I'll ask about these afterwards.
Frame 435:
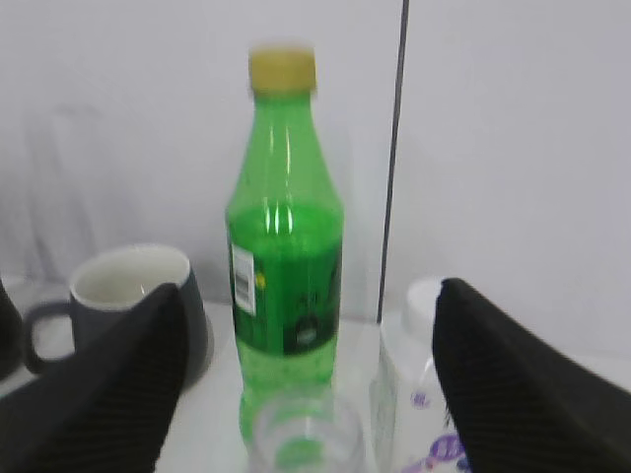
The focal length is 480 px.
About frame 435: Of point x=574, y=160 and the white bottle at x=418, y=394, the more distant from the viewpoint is point x=574, y=160.
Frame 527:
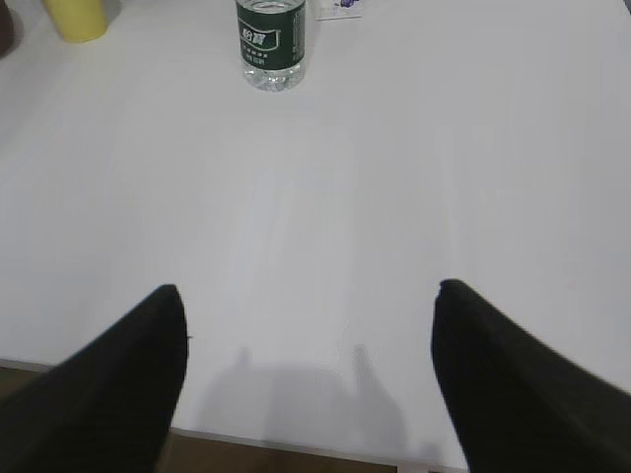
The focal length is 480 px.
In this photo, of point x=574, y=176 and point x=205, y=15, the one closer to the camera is point x=574, y=176.
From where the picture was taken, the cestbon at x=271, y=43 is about 39.1 centimeters away.
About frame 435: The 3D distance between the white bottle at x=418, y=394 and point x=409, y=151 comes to 18.3 centimeters.
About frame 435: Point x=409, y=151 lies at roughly 36.3 centimeters from the camera.
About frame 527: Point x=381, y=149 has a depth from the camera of 38.9 centimeters.
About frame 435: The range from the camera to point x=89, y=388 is 7.7 centimeters.
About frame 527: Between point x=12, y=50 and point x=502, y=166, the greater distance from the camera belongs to point x=12, y=50.
